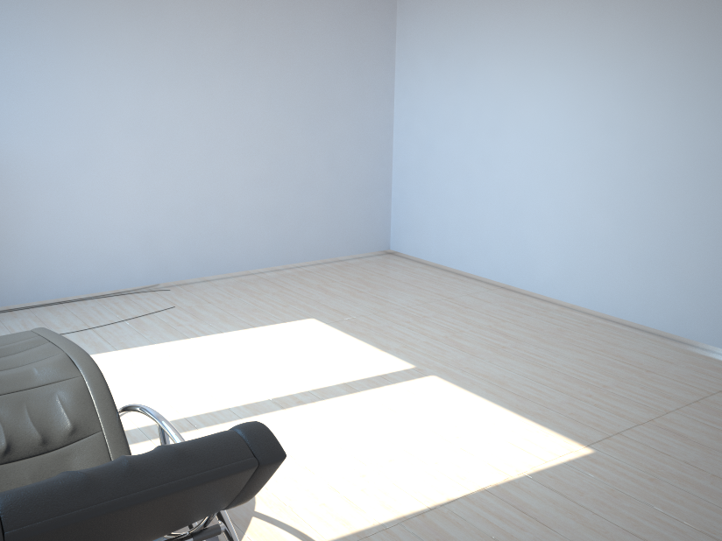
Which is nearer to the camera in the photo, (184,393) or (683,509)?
(683,509)

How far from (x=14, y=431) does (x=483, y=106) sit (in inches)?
200

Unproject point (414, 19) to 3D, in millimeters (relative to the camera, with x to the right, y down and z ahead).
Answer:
(517, -2408, 7394)

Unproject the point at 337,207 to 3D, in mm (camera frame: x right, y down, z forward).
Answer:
(-230, -628, 7659)

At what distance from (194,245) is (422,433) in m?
3.43

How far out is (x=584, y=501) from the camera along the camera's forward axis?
11.4 feet

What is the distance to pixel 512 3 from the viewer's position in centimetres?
641

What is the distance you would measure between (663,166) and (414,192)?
9.04ft

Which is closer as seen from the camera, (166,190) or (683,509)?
(683,509)

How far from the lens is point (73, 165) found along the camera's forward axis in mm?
6056

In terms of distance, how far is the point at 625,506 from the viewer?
345 cm

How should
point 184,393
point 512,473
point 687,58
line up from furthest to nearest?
point 687,58 → point 184,393 → point 512,473

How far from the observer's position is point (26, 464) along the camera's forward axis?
273 cm

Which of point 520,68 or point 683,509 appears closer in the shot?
point 683,509

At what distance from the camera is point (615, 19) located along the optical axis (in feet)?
18.6

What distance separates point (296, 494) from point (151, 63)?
13.4 feet

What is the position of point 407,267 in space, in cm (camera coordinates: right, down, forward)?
(46, -3, 760)

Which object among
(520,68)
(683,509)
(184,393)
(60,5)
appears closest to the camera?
(683,509)

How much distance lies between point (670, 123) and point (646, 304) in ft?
4.35

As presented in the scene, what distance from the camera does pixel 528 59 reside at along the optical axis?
20.8 feet

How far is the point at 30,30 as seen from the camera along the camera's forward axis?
18.6 feet

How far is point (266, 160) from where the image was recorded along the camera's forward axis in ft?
23.2

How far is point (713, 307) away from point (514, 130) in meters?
2.19
